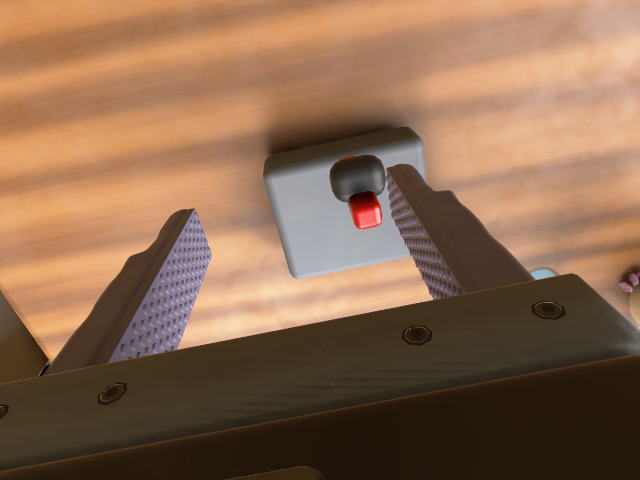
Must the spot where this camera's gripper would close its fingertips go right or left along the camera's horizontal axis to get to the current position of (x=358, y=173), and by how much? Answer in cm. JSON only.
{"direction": "right", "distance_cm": 2.9}

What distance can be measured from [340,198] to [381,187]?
21 mm

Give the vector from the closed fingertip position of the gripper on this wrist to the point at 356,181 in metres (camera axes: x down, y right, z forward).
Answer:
(-0.017, 0.028, 0.025)

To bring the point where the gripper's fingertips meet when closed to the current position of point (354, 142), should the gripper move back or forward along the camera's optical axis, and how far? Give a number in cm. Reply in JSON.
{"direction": "forward", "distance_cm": 13.8}

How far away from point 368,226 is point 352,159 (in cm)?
3.5

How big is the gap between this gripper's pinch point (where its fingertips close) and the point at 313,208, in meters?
0.139

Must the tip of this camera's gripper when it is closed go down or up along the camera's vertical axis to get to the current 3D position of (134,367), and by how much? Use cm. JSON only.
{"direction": "down", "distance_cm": 3.4}

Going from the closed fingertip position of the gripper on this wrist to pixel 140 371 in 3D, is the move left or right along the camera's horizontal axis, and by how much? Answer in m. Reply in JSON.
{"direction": "left", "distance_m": 0.021}

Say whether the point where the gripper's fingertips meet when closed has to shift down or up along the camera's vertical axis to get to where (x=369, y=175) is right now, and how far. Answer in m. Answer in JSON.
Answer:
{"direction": "up", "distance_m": 0.020}

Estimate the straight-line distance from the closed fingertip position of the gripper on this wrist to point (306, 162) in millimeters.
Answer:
132

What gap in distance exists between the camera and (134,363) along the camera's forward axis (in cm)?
7.7

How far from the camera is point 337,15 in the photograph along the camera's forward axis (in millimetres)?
302

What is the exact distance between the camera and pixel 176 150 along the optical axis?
33.9 centimetres

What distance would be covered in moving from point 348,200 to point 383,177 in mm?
21

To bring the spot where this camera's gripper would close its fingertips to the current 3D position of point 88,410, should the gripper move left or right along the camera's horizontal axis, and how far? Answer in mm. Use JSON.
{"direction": "left", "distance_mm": 26}

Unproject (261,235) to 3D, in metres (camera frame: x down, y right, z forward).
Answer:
(-0.004, -0.052, 0.381)

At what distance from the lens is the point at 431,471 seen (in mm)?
48

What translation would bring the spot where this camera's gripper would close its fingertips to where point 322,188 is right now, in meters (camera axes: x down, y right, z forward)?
(-0.026, 0.012, 0.131)

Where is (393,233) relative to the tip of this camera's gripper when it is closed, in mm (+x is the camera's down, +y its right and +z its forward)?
(6, 68, 154)

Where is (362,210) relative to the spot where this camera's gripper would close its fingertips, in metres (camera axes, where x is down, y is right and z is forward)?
(-0.002, 0.030, 0.017)
